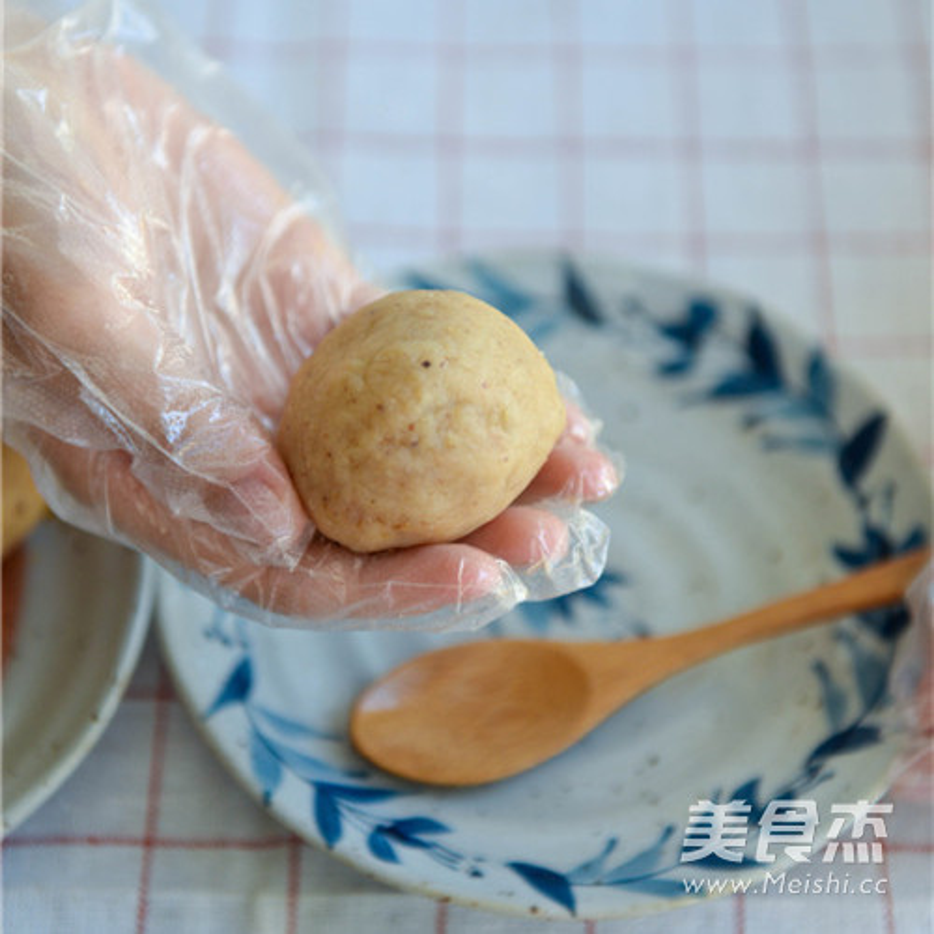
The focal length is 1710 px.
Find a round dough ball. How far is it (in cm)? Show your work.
Pixel: (417, 419)
Opposite edges: (301, 490), (540, 352)
Size in pixels = sqrt((540 - 301)**2 + (490 - 352)**2) = 276 px
Physical size ~ 5.9 cm
Distance = focal length * physical size / size in pixels = 1710 * 5.9 / 276 = 36.6 cm
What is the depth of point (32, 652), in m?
0.422
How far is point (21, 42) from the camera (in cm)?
40.3
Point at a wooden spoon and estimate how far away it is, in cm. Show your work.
Pixel: (565, 684)
Opposite edges: (357, 746), (923, 561)
Size in pixels = sqrt((923 - 357)**2 + (746 - 561)**2) = 595 px
Physical size ~ 14.4 cm
Distance = focal length * physical size / size in pixels = 1710 * 14.4 / 595 = 41.4 cm
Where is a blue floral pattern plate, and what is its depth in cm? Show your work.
Pixel: (675, 561)
Opposite edges: (339, 852), (877, 404)
Size in pixels = sqrt((877 - 339)**2 + (852 - 404)**2) = 700 px
Physical size ~ 17.5 cm
Distance = focal length * physical size / size in pixels = 1710 * 17.5 / 700 = 42.8 cm
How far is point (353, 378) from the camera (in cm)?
36.2
